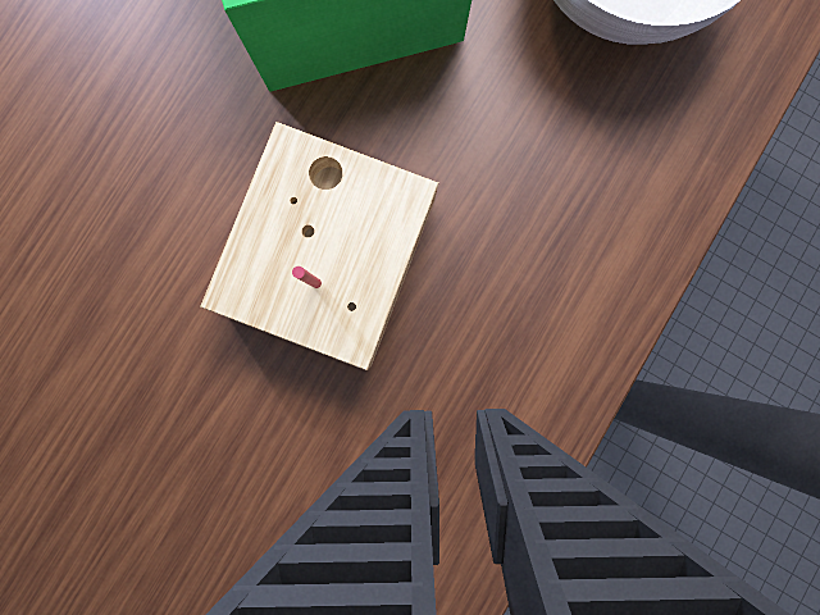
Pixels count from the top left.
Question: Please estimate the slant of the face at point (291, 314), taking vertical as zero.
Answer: About 90°.

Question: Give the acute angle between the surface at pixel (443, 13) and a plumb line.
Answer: About 0°.

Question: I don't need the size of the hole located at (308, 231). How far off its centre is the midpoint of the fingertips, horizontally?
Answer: About 4 inches.

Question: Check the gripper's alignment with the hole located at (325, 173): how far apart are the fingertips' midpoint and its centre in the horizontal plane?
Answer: About 5 inches.

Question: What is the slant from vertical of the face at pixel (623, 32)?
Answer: About 11°.

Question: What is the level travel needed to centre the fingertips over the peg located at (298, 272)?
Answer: About 3 inches.

